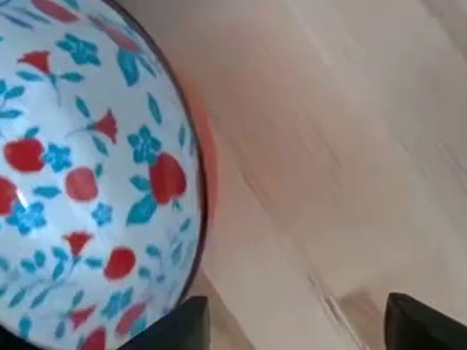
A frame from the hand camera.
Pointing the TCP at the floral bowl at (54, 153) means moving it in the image up.
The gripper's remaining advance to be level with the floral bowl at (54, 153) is 8 centimetres.
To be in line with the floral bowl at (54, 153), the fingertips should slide 9 centimetres to the left.
